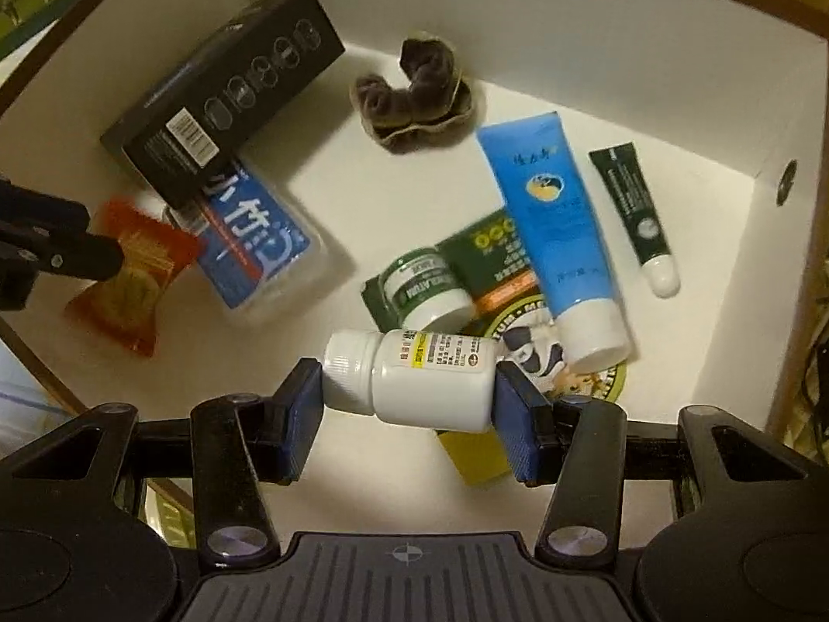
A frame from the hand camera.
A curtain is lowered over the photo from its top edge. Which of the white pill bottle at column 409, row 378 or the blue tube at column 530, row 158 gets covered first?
the blue tube
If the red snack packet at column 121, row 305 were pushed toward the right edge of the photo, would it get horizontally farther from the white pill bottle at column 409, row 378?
no
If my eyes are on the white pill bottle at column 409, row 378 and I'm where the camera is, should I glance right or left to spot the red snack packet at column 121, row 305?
left
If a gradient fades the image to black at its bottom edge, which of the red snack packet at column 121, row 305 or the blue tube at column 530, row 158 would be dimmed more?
the red snack packet
